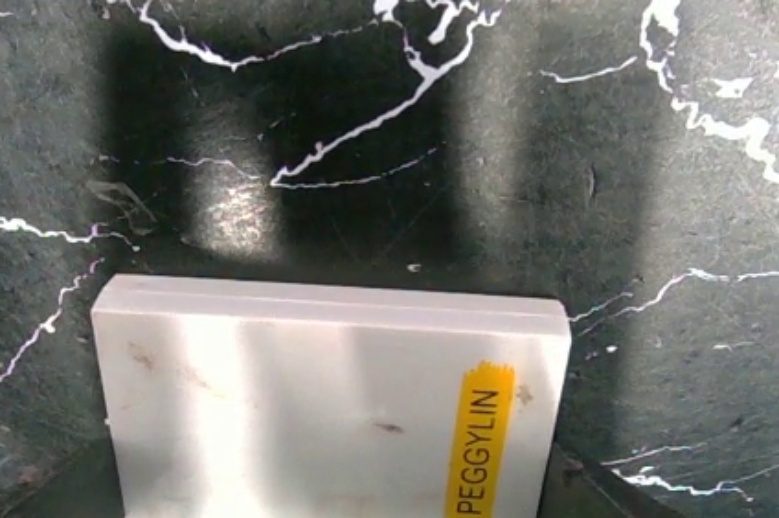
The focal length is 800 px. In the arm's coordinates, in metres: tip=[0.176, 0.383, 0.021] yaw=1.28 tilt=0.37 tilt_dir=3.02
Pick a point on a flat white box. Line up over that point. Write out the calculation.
Flat white box: at (324, 412)
Spot straight below the gripper: (327, 458)
Gap right in the image ≈ 0.000 m
Gap up in the image ≈ 0.017 m
Image right, in the arm's axes = (cos(yaw), sin(yaw)) = (cos(1.28), sin(1.28)) = (0.287, 0.958)
Image up, in the arm's axes = (-sin(yaw), cos(yaw)) = (-0.958, 0.287)
Move = gap right · image right + gap up · image up = 0.000 · (0.287, 0.958) + 0.017 · (-0.958, 0.287) = (-0.016, 0.005) m
Goal = tip + move = (0.176, 0.383) + (-0.016, 0.005) = (0.160, 0.388) m
Length of the move = √((-0.016)² + 0.005²) = 0.017 m
Lined up before the move (within 0.02 m)? 0.017 < 0.02, so yes
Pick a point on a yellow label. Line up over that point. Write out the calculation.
Yellow label: at (478, 447)
Spot straight below the gripper: (327, 458)
Gap right in the image ≈ 0.026 m
Gap up in the image ≈ 0.011 m
Image right, in the arm's axes = (cos(yaw), sin(yaw)) = (cos(1.28), sin(1.28)) = (0.287, 0.958)
Image up, in the arm's axes = (-sin(yaw), cos(yaw)) = (-0.958, 0.287)
Move = gap right · image right + gap up · image up = 0.026 · (0.287, 0.958) + 0.011 · (-0.958, 0.287) = (-0.003, 0.028) m
Goal = tip + move = (0.176, 0.383) + (-0.003, 0.028) = (0.173, 0.411) m
Length of the move = √((-0.003)² + 0.028²) = 0.028 m
Lined up before the move (within 0.02 m)? 0.028 ≥ 0.02, so no
